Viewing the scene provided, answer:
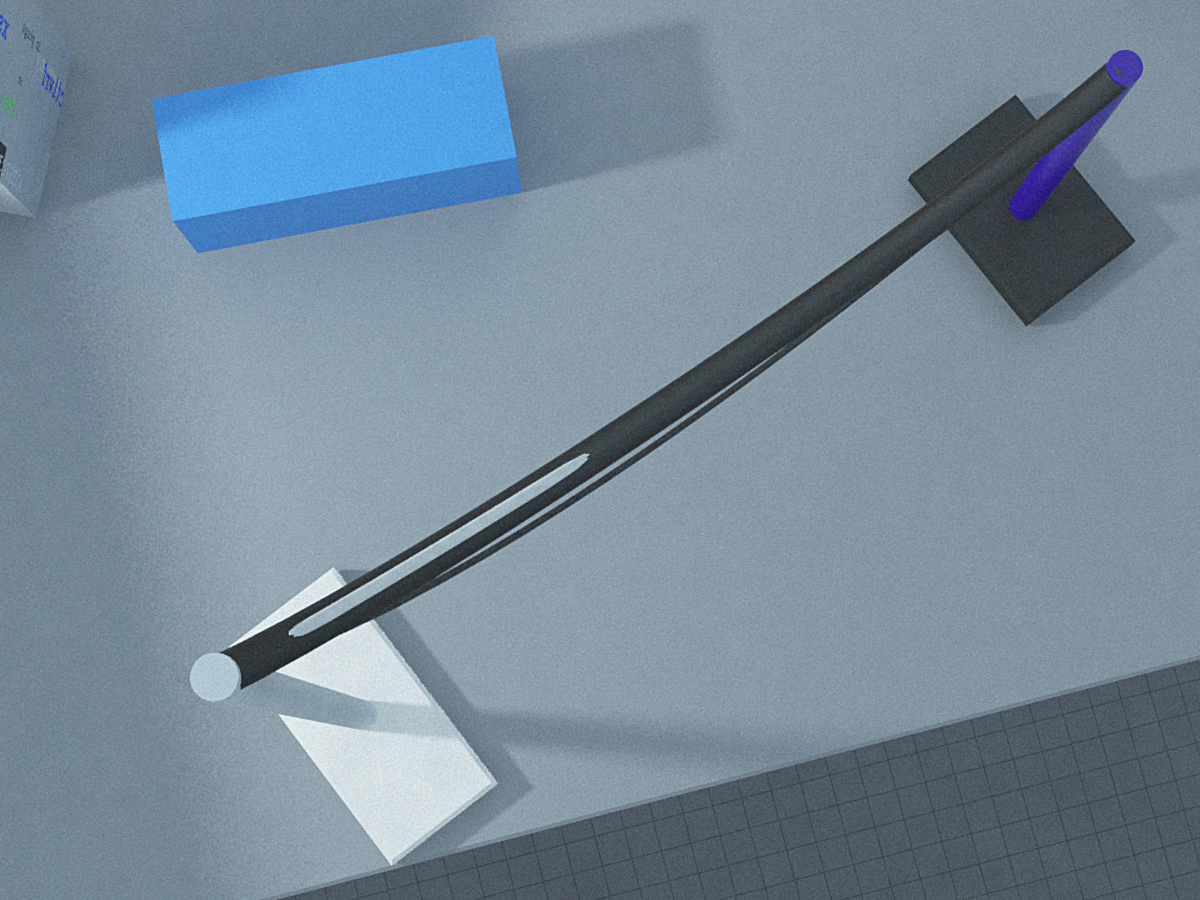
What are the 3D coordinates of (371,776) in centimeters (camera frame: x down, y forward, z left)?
(15.4, 111.9, 10.7)

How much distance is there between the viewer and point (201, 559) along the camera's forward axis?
3.768 feet

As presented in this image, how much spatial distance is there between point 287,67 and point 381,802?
0.36 m

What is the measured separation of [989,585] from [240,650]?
0.53 meters

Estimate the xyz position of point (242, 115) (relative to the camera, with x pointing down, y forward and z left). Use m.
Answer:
(-0.156, 1.108, 0.166)

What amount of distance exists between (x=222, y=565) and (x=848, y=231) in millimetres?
346

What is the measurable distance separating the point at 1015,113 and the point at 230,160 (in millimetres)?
380

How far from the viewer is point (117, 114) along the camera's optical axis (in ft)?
3.87

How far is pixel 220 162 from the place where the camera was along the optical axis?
110.5 cm

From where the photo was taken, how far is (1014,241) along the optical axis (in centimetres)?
115.3

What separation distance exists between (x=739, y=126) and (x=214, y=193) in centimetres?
26.2

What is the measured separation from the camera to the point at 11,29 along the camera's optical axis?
1.08m

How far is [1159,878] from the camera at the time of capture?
1947 mm

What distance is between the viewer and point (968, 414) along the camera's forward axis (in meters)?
1.16

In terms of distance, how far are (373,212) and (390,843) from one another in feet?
0.99

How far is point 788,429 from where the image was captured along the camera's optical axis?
3.793 ft

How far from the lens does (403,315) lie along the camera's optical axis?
3.820 feet

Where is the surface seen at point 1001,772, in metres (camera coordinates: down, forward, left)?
(0.265, 1.959, -0.330)
